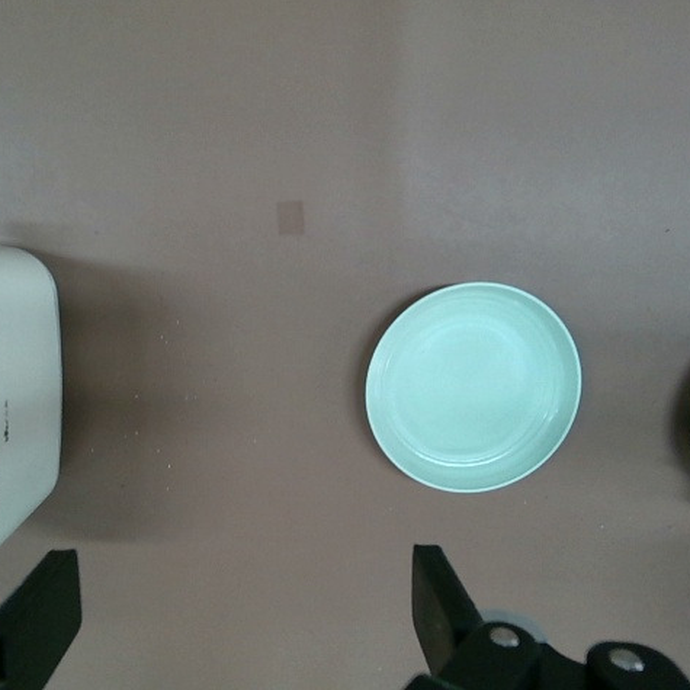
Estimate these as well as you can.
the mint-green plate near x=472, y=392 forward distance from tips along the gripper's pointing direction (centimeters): 37.0
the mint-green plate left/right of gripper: right
